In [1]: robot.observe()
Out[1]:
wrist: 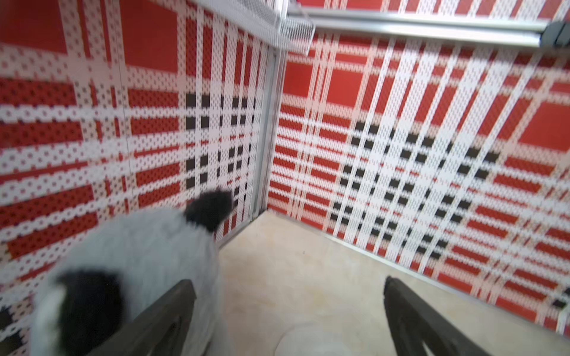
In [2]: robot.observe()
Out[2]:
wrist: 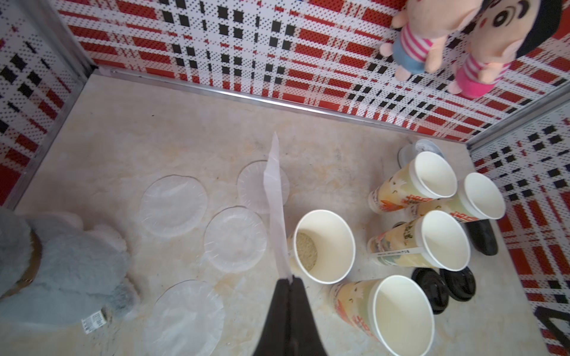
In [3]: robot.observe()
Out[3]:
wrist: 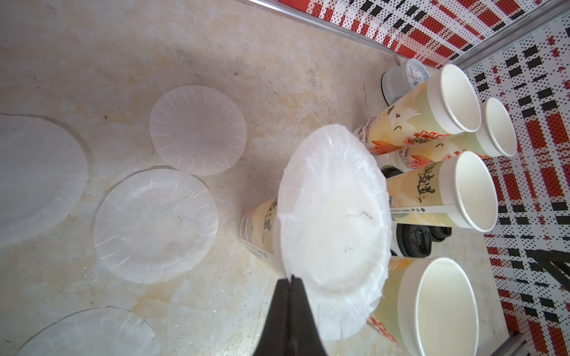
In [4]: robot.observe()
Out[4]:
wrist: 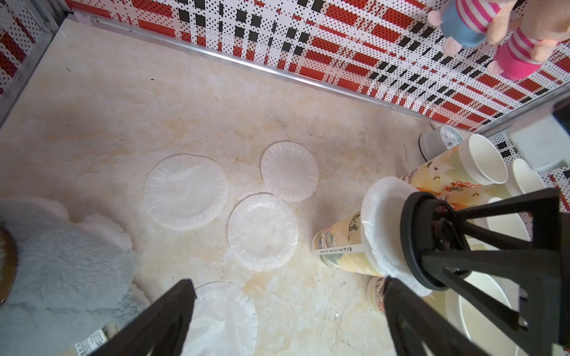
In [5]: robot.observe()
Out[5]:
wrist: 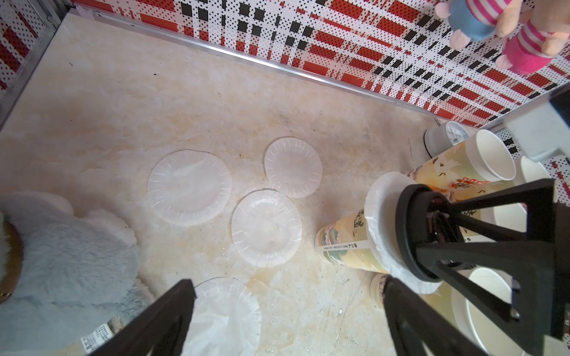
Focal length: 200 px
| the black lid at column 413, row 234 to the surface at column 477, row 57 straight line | 59.1 centimetres |
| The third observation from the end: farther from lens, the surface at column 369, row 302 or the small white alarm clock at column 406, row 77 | The small white alarm clock at column 406, row 77 |
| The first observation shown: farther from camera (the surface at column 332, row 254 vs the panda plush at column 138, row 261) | The surface at column 332, row 254 |
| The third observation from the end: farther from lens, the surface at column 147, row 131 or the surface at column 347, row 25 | The surface at column 347, row 25 |
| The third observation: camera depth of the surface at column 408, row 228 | 39.6 centimetres |
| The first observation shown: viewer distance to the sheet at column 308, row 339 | 29.0 centimetres |
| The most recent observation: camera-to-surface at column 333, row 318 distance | 32.5 centimetres |
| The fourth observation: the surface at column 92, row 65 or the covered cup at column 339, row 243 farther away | The surface at column 92, row 65 |
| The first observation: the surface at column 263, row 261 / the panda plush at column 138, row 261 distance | 32.5 centimetres |
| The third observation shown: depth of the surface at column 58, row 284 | 19.0 centimetres |
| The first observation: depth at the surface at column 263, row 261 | 40.8 centimetres |
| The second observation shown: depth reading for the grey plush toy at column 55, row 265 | 23.8 centimetres |
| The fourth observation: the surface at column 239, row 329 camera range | 28.1 centimetres |
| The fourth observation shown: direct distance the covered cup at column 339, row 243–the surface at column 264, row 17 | 43.8 centimetres |
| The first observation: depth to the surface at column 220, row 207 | 16.0 centimetres |
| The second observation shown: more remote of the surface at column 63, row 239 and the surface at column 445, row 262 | The surface at column 445, row 262 |
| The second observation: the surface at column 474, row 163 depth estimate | 74.5 centimetres |
